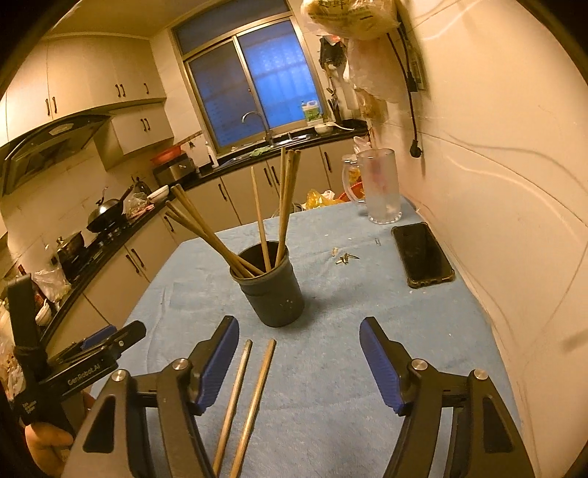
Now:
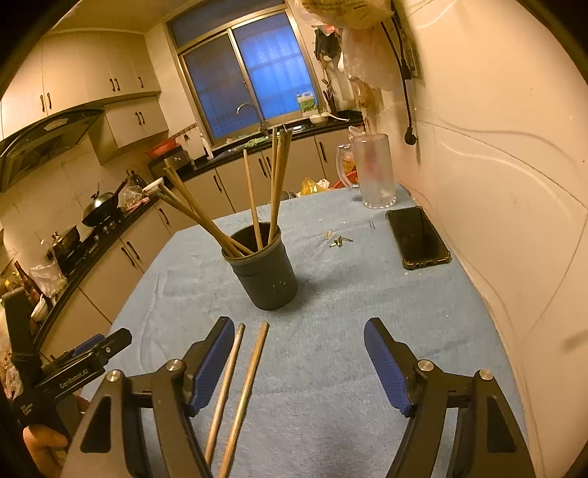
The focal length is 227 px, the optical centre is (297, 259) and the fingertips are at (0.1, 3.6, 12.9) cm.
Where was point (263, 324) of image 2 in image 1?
[270, 341]
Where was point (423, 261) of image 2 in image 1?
[428, 280]
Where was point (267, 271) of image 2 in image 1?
[275, 291]
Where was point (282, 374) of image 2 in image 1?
[289, 391]
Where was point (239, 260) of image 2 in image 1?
[247, 280]
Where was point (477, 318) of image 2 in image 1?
[479, 337]
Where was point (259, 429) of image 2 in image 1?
[266, 443]
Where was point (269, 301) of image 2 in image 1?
[276, 319]
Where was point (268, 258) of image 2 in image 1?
[276, 278]
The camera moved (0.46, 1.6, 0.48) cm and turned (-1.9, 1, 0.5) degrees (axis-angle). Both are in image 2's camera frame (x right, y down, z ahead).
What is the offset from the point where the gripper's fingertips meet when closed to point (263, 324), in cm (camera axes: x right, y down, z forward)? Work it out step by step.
In image 1: (270, 341)
Lens distortion: small
With the camera's turn undone = (270, 341) rotated by (1.9, -1, -0.5) degrees = (267, 333)
Disparity in y = 333 − 324 = 9 px, too small to triangulate
Depth by eye ≈ 29.3 cm
Right of the camera ≈ -4.6 cm
Down from the camera ≈ 8.6 cm
Offset = (right, down, depth) − fingertips = (-4.6, 8.6, 29.3) − (0.1, 3.6, 12.9) = (-4.7, 5.0, 16.4) cm
Between the fingers? no
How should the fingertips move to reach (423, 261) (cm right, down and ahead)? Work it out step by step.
In image 1: (428, 280)
Lens distortion: too large to triangulate
Depth by eye ≈ 29.0 cm
Right of the camera ≈ 18.2 cm
Down from the camera ≈ 0.4 cm
Offset = (right, down, depth) − fingertips = (18.2, 0.4, 29.0) − (0.1, 3.6, 12.9) = (18.1, -3.2, 16.1) cm
Between the fingers? no
